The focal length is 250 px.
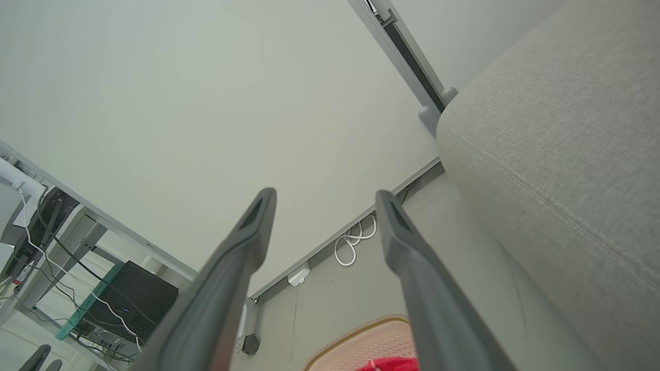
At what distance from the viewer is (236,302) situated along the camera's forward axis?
0.224 ft

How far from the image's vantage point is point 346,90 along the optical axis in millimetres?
685

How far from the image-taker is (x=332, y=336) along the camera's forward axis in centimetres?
72.1

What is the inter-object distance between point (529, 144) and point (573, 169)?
0.185 feet

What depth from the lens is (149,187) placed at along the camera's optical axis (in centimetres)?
78.2

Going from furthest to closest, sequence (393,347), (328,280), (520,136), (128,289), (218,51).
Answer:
(128,289)
(328,280)
(218,51)
(393,347)
(520,136)

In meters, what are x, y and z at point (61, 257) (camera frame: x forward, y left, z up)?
(1.038, 1.147, -0.314)

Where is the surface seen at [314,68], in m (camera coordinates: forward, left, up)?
(0.654, 0.032, 0.304)

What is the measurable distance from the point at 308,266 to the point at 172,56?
83.5 cm

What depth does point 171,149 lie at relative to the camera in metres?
0.731

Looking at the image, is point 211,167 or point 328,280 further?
point 328,280

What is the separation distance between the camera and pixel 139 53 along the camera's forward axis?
61.0 centimetres

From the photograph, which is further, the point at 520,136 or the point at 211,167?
the point at 211,167

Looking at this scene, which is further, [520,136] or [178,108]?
[178,108]

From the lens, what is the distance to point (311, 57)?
0.641 meters

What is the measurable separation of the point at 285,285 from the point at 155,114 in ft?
2.574

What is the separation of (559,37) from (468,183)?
0.219m

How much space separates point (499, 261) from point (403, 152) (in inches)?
15.19

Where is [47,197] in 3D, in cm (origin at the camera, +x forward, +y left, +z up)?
(88.8, 103.6, -4.5)

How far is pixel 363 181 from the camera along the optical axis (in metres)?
0.821

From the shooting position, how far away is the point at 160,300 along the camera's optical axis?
6.535ft

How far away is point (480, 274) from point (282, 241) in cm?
62.2

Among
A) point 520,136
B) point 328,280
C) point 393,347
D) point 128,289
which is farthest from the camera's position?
point 128,289
